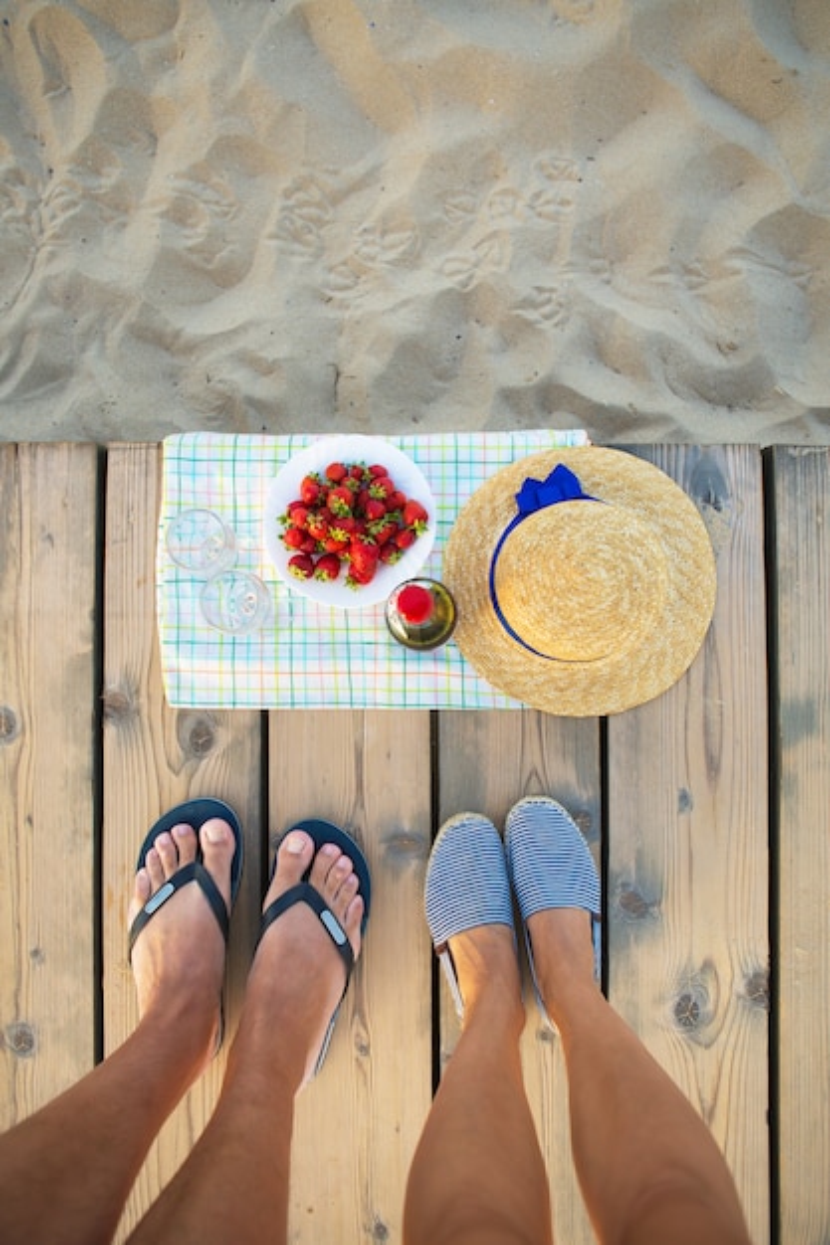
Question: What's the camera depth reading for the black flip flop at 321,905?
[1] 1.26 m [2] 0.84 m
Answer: [1]

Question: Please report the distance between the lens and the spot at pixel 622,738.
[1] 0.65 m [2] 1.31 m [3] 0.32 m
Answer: [2]

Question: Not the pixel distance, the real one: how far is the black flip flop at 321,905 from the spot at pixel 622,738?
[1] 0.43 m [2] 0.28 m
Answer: [1]

